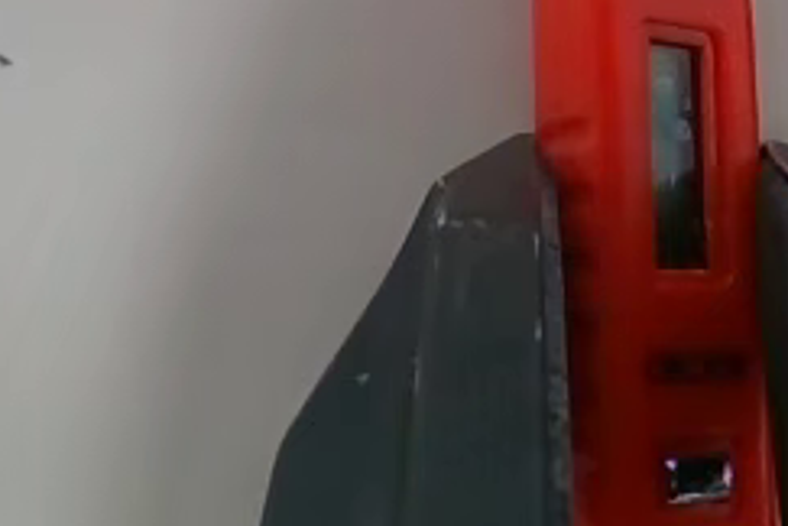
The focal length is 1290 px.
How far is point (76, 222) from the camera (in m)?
0.095
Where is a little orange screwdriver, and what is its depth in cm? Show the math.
Pixel: (646, 63)
Endpoints: (537, 72), (754, 62)
Size in pixels = √((754 - 537)² + (72 - 62)²) = 217 px
True size ≈ 1.6 cm
Depth = focal length × true size / size in pixels = 1290 × 1.6 / 217 = 9.5 cm
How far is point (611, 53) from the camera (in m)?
0.091
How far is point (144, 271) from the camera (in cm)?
9.5
